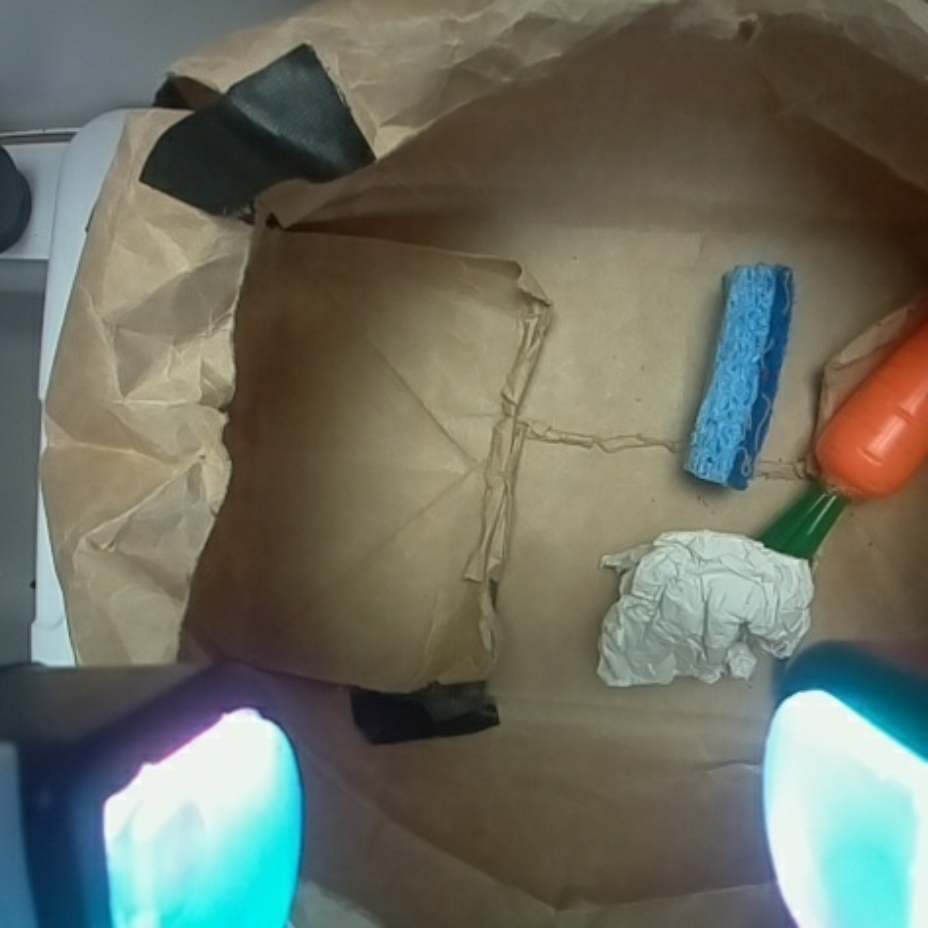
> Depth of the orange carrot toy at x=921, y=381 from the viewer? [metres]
0.187 metres
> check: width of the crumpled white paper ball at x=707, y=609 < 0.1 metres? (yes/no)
yes
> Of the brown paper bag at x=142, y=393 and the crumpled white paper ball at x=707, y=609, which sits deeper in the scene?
the crumpled white paper ball
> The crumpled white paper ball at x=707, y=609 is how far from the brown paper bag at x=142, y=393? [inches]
5.9 inches
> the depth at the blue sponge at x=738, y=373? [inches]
7.5 inches
